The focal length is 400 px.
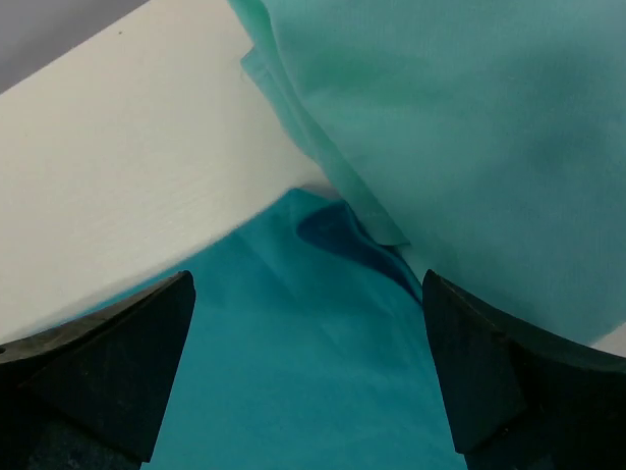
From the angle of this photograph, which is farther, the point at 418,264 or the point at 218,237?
the point at 218,237

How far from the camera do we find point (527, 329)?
0.091 m

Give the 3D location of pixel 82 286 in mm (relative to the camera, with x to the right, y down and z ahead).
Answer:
(-136, 31, 237)

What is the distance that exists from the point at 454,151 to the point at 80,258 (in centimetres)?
21.4

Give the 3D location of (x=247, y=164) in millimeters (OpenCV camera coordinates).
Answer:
(-36, -39, 221)

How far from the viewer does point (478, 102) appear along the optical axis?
0.470 feet

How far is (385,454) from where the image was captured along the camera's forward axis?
8.41 inches

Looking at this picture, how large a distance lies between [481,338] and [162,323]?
90 mm

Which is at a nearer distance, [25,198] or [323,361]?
[323,361]

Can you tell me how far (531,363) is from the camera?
72 mm

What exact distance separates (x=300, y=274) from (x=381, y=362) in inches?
2.49

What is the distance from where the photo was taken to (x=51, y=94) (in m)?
0.235

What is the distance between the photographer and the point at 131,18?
0.227 m

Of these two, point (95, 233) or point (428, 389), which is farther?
point (95, 233)

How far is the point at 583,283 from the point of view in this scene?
15.1 centimetres

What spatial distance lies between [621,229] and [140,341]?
172mm

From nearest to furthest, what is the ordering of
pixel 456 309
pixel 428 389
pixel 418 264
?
1. pixel 456 309
2. pixel 418 264
3. pixel 428 389

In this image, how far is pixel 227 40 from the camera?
220 mm

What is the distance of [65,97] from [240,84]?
10.6 cm

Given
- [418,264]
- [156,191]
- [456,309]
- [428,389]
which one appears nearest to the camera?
[456,309]

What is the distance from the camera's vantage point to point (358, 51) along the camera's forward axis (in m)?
0.142

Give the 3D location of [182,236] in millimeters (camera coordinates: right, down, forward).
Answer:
(-74, 1, 227)
